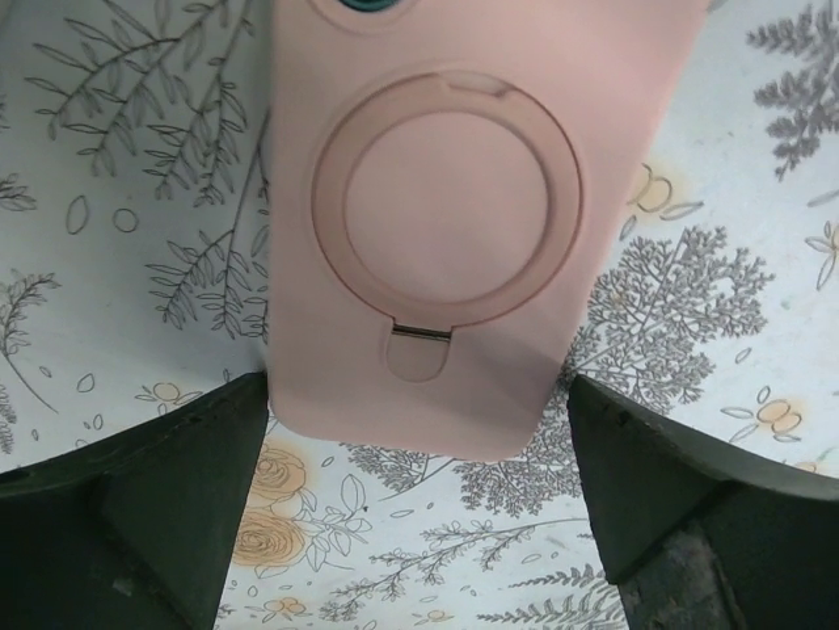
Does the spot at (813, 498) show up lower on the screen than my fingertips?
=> Yes.
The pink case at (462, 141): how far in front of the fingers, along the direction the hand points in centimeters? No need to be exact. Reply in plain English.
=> 1 centimeter.
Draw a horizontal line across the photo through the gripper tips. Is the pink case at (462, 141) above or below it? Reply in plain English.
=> In the photo, the pink case at (462, 141) is above the gripper tips.
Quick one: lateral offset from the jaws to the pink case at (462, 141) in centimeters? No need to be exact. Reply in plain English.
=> That's 1 centimeter to the right.
